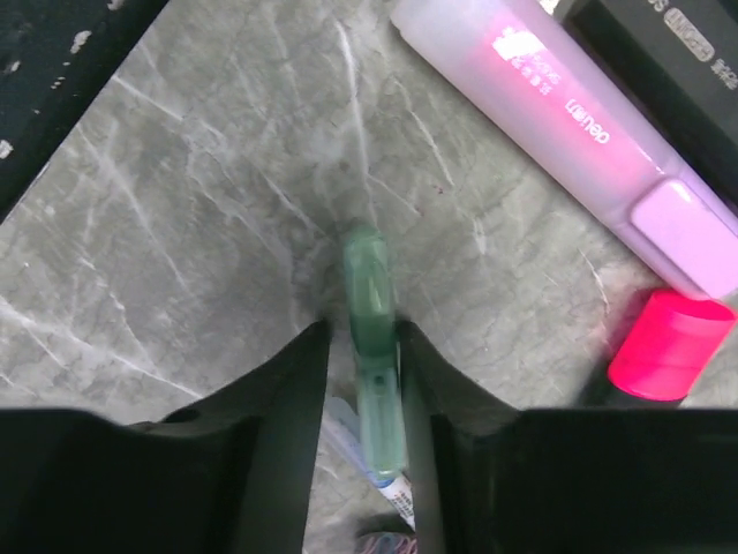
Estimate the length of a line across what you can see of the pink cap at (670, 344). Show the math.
Physical size ≈ 3.4 cm
Edge pixels: (638, 396), (699, 300)
Apparent size = √((699 − 638)² + (396 − 300)²) = 114 px
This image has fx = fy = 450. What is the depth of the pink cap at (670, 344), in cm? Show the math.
Depth = focal length × physical size ÷ apparent size = 450 × 3.4 ÷ 114 = 13.4 cm
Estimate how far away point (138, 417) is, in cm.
17.2
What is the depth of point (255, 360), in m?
0.157
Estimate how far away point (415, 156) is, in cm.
12.2
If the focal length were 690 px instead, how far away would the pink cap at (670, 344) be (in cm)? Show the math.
Depth = focal length × physical size ÷ apparent size = 690 × 3.4 ÷ 114 = 20.6 cm
